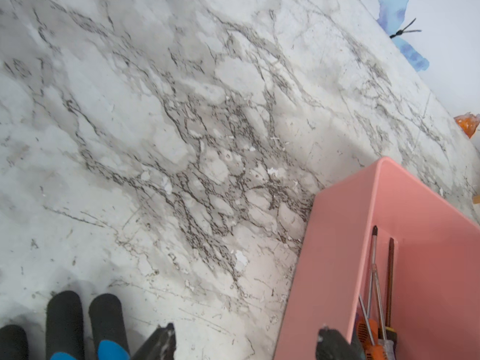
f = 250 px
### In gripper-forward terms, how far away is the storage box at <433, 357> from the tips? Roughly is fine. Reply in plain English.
Approximately 80 mm.

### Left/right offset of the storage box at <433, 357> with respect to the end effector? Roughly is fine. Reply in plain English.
174 mm right or so.

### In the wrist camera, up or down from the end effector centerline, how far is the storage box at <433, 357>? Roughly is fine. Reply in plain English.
136 mm down in the tool frame.

